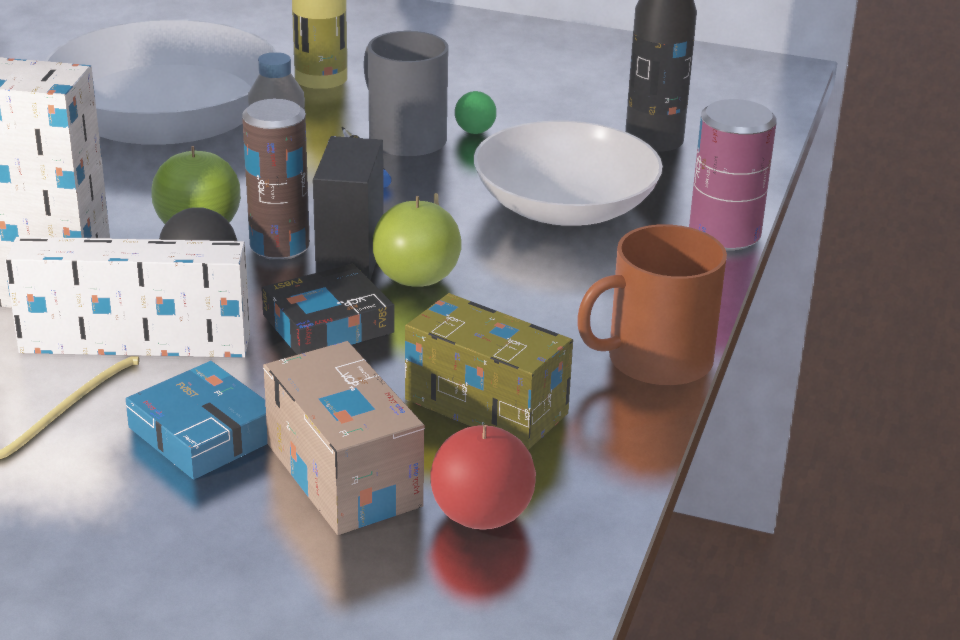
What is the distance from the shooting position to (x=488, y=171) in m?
1.539

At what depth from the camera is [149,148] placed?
161.8 centimetres

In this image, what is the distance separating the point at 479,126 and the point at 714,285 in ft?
1.502

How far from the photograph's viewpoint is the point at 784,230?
1974mm

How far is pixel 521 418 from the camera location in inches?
47.34

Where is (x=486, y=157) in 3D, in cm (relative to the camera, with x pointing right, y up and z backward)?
(0.6, 15.3, -154.6)

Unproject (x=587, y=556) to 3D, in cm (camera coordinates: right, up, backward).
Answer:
(7.3, -16.1, -111.4)

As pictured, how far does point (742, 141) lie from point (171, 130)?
1.853 feet

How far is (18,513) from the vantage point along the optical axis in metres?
1.137

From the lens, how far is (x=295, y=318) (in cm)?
130.7

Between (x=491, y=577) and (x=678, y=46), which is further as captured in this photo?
(x=678, y=46)

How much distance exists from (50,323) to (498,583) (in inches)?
17.29

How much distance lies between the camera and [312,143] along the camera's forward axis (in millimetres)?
1637

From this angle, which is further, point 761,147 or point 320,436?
point 761,147

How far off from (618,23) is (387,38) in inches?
15.15

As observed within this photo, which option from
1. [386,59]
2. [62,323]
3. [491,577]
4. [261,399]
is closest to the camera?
[491,577]

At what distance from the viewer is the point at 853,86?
11.369 ft
